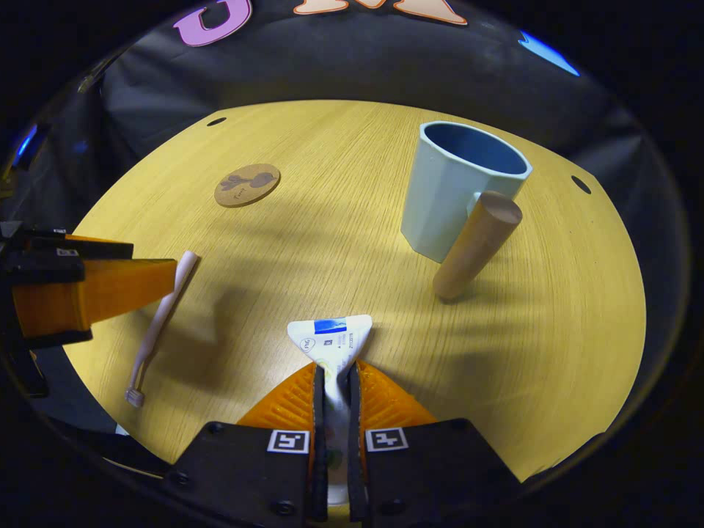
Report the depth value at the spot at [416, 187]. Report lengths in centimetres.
14.5 cm
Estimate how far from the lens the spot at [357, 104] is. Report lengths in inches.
15.7 in
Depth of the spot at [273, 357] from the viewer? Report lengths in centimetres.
14.5 cm
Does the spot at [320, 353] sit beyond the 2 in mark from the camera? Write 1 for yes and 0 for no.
1
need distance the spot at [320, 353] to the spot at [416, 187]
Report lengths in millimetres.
132 mm
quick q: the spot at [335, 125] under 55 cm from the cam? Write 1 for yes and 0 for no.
1
